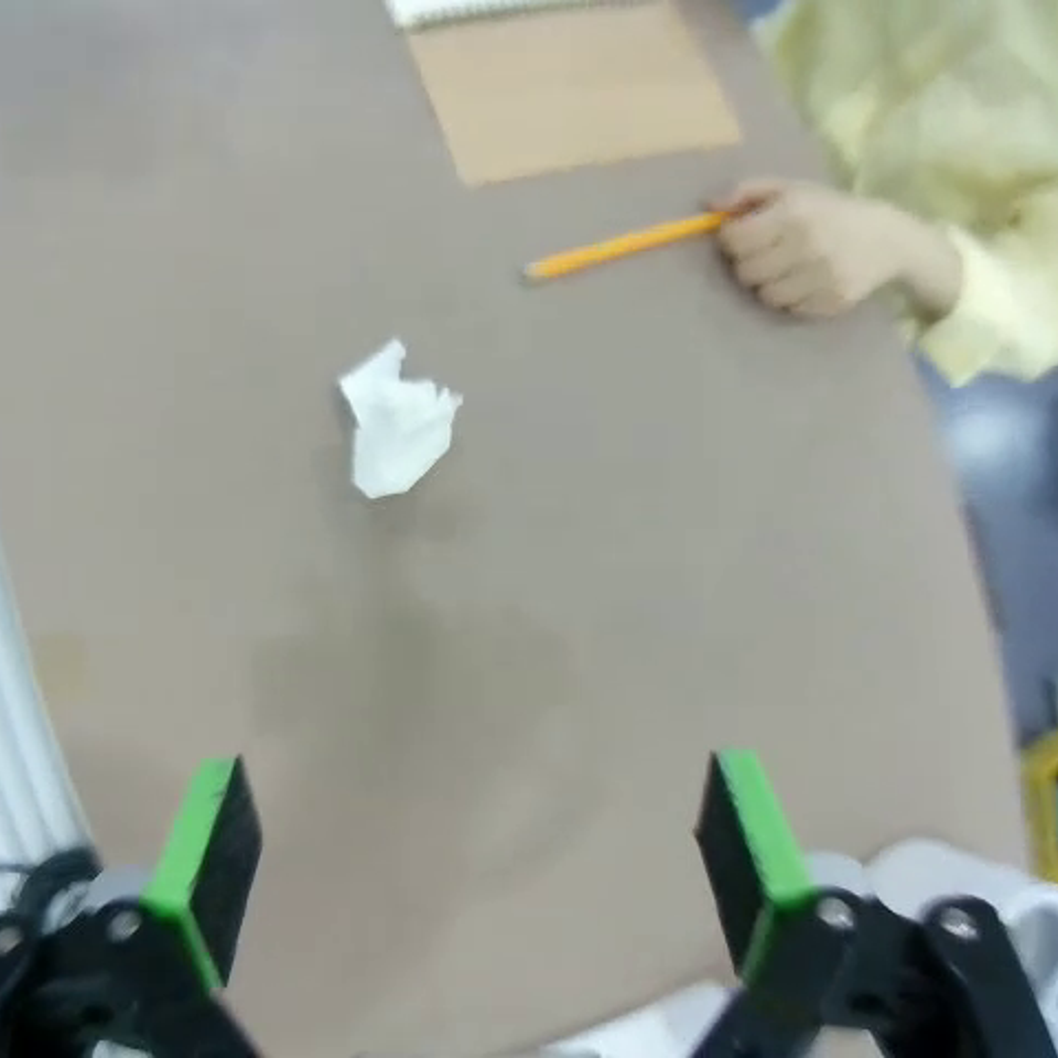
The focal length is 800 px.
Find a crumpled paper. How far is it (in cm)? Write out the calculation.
Position in the image: (397, 417)
Edge pixels: (342, 375), (433, 466)
Apparent span = sqrt((433 - 342)^2 + (466 - 375)^2) = 129 px
True span: about 7.2 cm
Distance from the camera = focal length * true span / apparent span = 800 * 7.2 / 129 = 44.7 cm
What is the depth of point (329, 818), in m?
0.420
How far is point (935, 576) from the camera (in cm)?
48.7
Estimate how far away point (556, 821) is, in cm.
43.8
